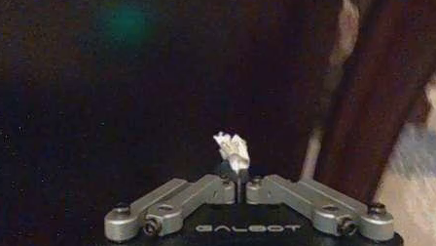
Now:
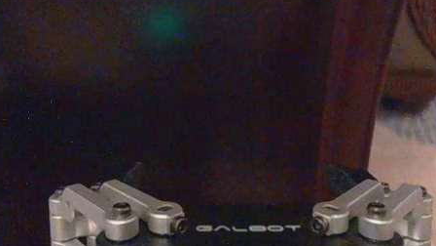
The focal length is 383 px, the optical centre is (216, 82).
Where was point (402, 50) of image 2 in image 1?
hidden
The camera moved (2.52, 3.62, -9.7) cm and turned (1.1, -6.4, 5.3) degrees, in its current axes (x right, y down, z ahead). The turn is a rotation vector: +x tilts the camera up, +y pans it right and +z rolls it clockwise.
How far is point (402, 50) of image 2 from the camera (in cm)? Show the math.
Match in image 1: hidden, so can't triangulate
Depth by eye ≈ 110.7 cm
